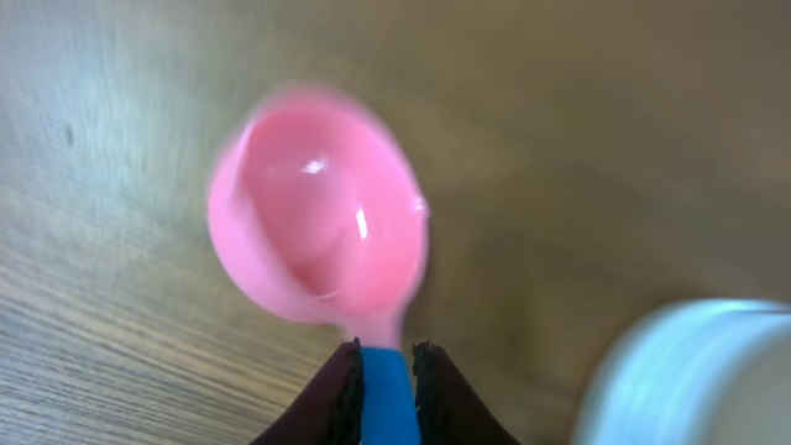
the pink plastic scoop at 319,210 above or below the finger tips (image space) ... Above.
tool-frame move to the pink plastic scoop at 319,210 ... Left by 1.1 inches, up by 0.4 inches and forward by 2.7 inches.
